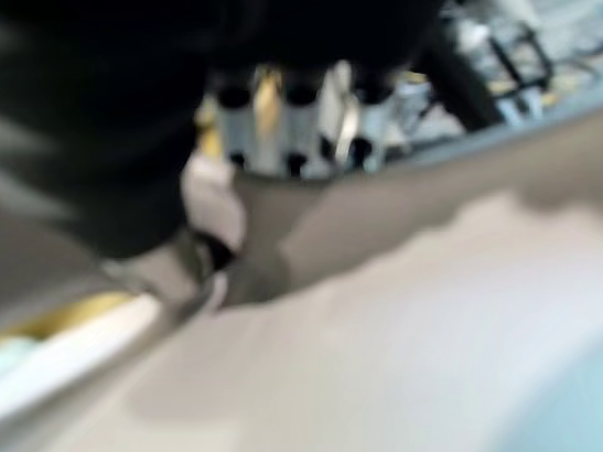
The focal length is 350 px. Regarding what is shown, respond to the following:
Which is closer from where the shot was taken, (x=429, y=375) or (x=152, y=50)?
(x=152, y=50)

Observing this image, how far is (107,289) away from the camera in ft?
0.408

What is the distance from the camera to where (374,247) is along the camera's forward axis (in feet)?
0.363

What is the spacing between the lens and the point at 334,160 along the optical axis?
171 millimetres

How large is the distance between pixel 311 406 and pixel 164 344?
5.2 cm

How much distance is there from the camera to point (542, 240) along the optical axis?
10.3cm

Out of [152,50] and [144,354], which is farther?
[144,354]

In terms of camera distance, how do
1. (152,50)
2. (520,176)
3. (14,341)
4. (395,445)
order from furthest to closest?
(14,341)
(520,176)
(395,445)
(152,50)

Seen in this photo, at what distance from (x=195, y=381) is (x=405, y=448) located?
58 millimetres

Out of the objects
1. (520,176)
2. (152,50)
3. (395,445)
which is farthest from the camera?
(520,176)

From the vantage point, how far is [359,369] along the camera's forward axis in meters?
0.094

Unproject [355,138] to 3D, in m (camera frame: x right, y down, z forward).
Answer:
(0.019, -0.031, 0.124)

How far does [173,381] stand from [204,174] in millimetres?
64

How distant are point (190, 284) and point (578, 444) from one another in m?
0.101

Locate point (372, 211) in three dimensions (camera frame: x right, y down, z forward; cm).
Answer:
(2.1, -0.4, 10.8)

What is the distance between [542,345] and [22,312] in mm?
167

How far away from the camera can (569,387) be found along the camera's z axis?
0.082 metres

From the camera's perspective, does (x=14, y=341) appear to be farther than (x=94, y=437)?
Yes

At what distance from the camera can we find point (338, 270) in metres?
0.113

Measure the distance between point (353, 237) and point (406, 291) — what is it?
22 millimetres

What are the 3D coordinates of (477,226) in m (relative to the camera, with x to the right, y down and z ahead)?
(0.052, 0.000, 0.108)

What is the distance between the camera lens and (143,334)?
0.111 metres

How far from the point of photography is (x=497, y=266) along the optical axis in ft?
0.338
